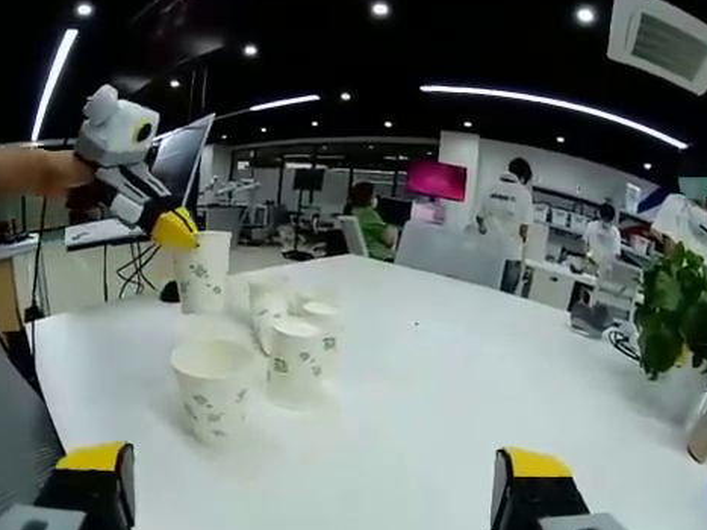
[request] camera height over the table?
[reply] 22.2cm
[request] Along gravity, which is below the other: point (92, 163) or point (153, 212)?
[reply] Point (153, 212)
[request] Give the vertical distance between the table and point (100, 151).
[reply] 26.6cm
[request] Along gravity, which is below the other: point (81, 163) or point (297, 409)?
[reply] Point (297, 409)
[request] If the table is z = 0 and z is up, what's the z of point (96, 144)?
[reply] 27.4cm
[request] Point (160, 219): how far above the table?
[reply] 19.6cm
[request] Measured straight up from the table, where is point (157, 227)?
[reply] 18.9cm
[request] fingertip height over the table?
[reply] 13.2cm
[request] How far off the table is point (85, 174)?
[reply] 24.5cm
